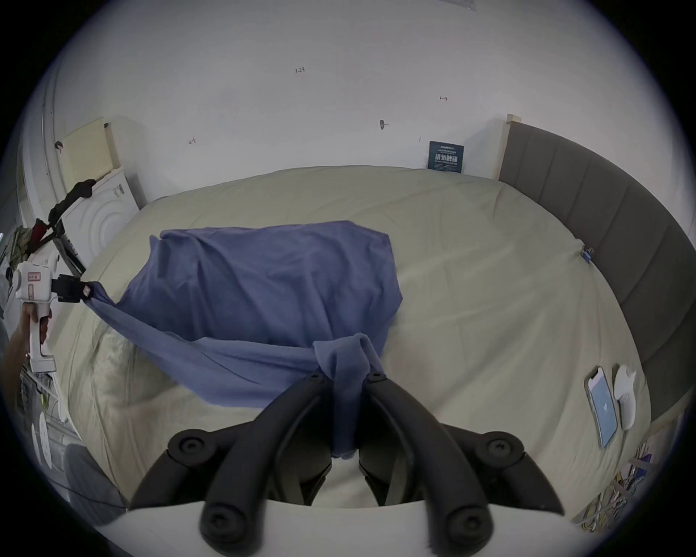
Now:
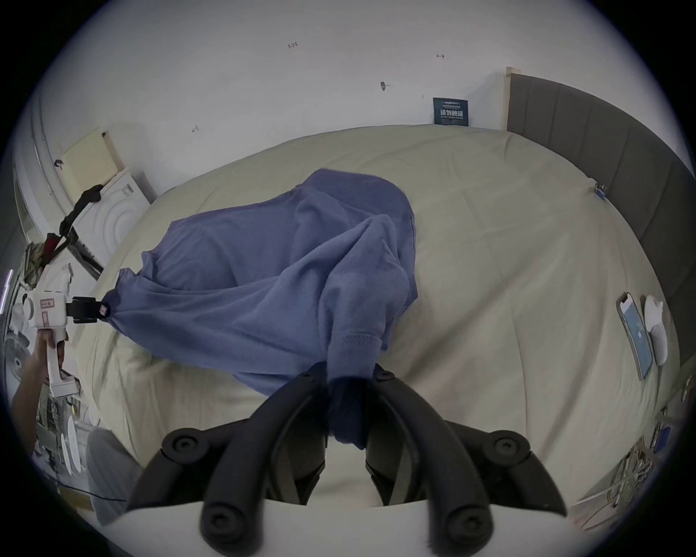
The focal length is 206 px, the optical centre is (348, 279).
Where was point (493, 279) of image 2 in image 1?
[459, 368]
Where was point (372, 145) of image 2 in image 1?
[362, 192]
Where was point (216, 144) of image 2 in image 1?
[210, 160]
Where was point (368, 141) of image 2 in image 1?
[358, 186]
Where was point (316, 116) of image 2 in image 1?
[312, 148]
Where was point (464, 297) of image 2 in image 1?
[426, 386]
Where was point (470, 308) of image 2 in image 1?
[431, 397]
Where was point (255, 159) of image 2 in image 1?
[246, 186]
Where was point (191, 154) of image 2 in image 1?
[185, 166]
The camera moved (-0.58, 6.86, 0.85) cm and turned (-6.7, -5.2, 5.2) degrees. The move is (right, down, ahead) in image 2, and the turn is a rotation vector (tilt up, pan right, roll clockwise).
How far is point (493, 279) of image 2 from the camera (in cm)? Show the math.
Same point in image 1: (459, 368)
Lens distortion: too large to triangulate
Depth ≈ 19.8 cm
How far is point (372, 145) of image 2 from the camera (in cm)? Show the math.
Same point in image 1: (362, 192)
Lens distortion: too large to triangulate
Depth ≈ 50.6 cm
